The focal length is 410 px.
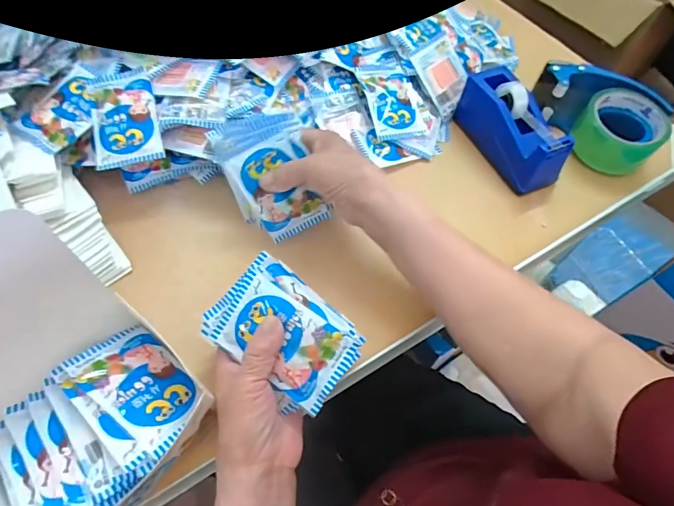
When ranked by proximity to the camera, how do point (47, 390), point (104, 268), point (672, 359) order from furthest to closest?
point (672, 359)
point (104, 268)
point (47, 390)

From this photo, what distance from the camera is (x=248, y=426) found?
0.290 metres

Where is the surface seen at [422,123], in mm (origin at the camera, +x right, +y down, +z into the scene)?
(108, -163, 512)

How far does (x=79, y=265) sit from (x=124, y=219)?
0.186 metres

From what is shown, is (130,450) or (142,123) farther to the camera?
(142,123)

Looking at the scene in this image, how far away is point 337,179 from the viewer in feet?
1.181

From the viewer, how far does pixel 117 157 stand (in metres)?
0.418

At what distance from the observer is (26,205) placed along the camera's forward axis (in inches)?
15.42

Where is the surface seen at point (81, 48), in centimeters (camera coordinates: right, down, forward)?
(-29.2, -23.4, 47.6)

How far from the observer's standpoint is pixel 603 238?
3.339 ft

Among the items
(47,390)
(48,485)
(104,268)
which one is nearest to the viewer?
(48,485)

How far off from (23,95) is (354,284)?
1.371ft

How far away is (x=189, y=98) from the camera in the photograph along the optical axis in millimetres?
430

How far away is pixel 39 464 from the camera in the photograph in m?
0.292

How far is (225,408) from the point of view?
11.98 inches

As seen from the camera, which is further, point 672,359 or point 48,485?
point 672,359

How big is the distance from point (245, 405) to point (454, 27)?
1.772 ft

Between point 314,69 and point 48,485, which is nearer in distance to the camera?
point 48,485

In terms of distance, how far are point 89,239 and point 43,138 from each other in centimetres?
11.6

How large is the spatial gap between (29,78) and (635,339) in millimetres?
741

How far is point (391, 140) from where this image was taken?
1.640ft

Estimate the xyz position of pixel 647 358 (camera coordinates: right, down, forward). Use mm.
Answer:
(229, 78, 296)

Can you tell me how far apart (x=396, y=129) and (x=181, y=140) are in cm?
24.7
